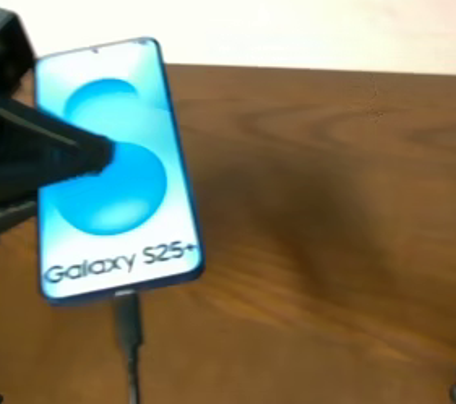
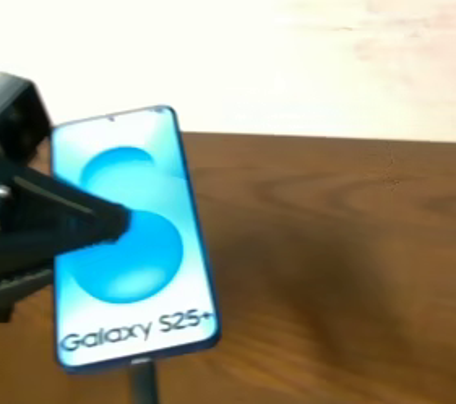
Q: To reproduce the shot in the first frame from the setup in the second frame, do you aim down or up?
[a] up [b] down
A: b
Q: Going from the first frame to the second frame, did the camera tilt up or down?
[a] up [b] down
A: a
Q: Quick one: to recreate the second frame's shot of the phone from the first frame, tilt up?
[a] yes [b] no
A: a
